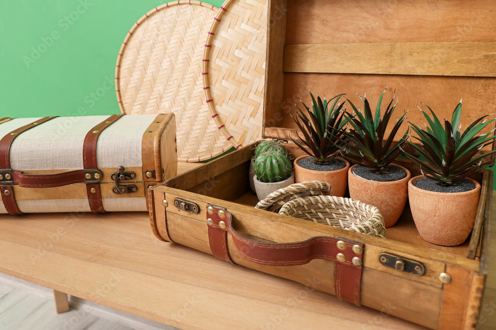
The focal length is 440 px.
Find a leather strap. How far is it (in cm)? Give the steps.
Position in the image: (290, 252)
Edge pixels: (208, 227), (360, 274)
Size in pixels = √((360 − 208)² + (274 − 227)²) = 159 px
Physical size ≈ 16.9 cm
Distance = focal length × physical size / size in pixels = 440 × 16.9 / 159 = 46.8 cm
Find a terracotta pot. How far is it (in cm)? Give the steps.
Position in the image: (443, 213)
Edge pixels: (410, 206), (474, 219)
Size in pixels = √((474 − 410)² + (219 − 206)²) = 65 px
Physical size ≈ 8.3 cm
Distance = focal length × physical size / size in pixels = 440 × 8.3 / 65 = 56.2 cm
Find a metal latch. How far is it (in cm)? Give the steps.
Position in the image: (402, 264)
Edge pixels: (379, 257), (424, 271)
Size in pixels = √((424 − 379)² + (271 − 257)²) = 47 px
Physical size ≈ 4.6 cm
Distance = focal length × physical size / size in pixels = 440 × 4.6 / 47 = 43.1 cm
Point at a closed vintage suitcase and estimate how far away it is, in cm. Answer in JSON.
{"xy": [58, 163], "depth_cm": 69.4}
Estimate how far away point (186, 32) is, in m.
0.943
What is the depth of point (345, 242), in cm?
45.9
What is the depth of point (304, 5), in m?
0.804
